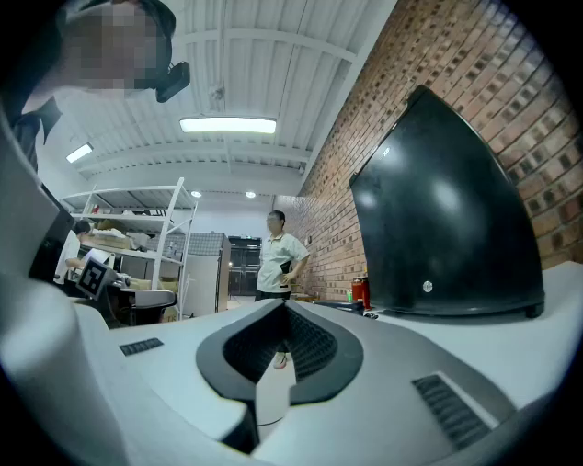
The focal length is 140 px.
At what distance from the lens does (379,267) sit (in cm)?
35.6

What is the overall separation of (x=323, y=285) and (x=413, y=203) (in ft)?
4.57

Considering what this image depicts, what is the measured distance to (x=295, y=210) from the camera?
2858 millimetres

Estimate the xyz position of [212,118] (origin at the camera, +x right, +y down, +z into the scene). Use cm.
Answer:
(-91.1, -134.3, 120.7)

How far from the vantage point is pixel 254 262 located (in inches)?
198.17

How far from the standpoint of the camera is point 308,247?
2.01 m

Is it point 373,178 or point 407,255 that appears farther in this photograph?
point 373,178

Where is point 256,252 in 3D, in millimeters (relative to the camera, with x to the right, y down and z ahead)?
(-1331, 730, 5104)

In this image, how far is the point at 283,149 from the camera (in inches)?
84.30

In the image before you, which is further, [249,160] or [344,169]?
[249,160]

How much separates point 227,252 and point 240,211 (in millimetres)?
1923

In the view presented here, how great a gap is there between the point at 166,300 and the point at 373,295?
52.1 cm

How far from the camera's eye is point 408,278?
0.25 metres

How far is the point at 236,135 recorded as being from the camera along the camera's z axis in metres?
1.89

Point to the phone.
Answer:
(350,308)

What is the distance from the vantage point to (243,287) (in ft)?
15.72

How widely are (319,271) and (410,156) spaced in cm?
150.6

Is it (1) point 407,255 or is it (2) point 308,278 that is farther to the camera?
(2) point 308,278
